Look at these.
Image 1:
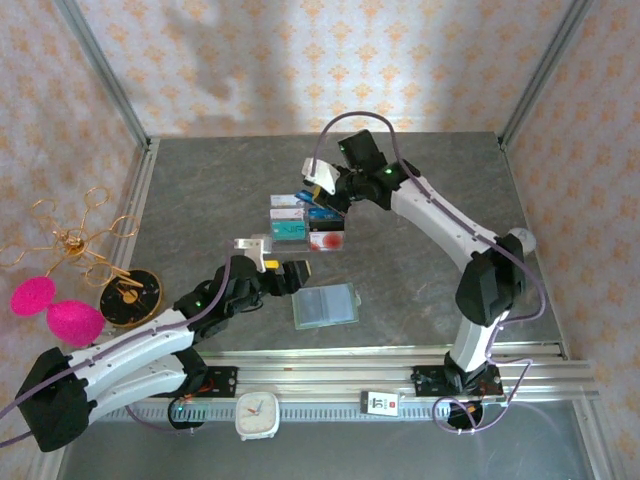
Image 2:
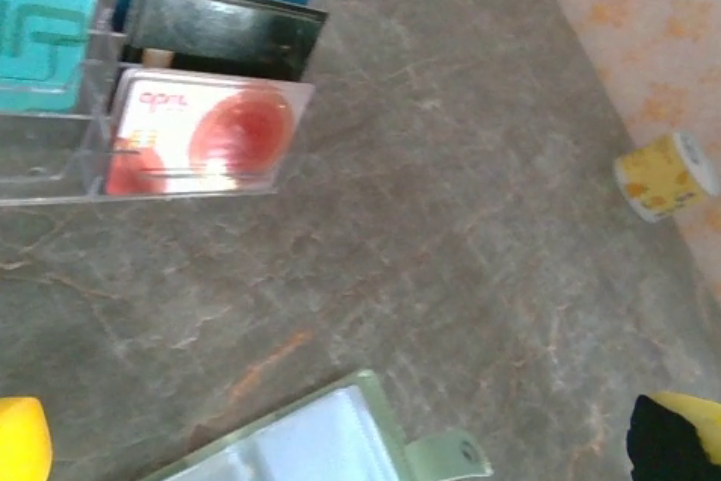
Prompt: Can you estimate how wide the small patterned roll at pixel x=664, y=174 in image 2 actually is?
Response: approximately 8.7 centimetres

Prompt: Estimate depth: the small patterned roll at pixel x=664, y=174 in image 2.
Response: approximately 55.7 centimetres

